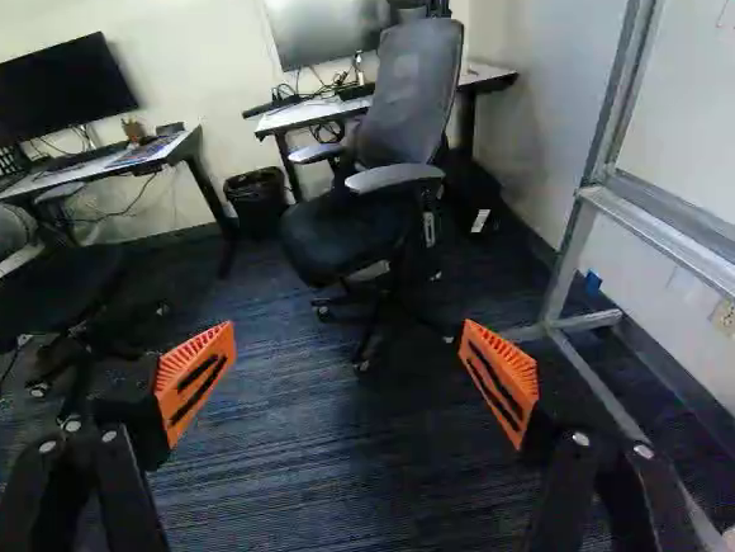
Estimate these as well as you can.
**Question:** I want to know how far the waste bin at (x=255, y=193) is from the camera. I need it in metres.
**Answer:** 1.91

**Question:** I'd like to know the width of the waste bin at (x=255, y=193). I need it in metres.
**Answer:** 0.32

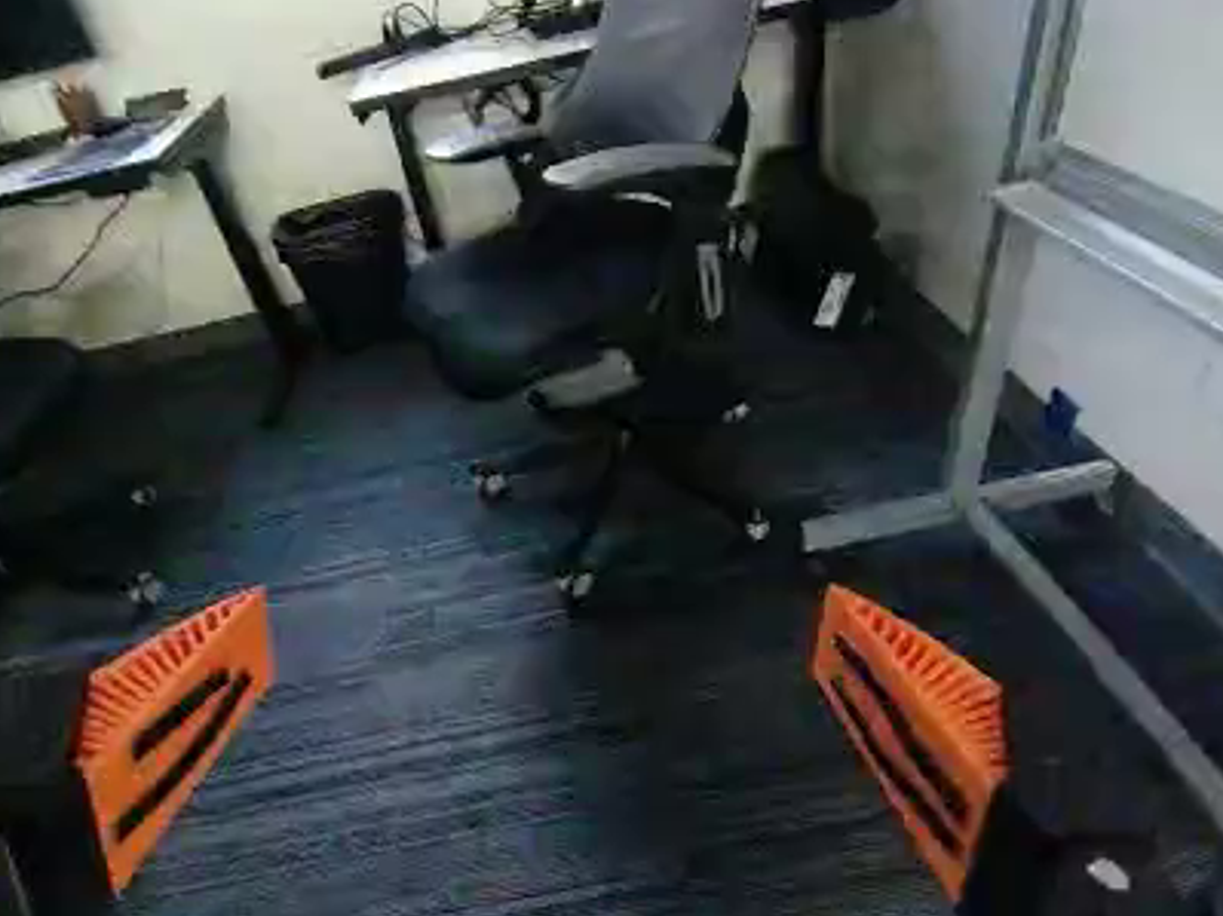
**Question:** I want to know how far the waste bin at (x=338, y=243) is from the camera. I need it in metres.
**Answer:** 2.09

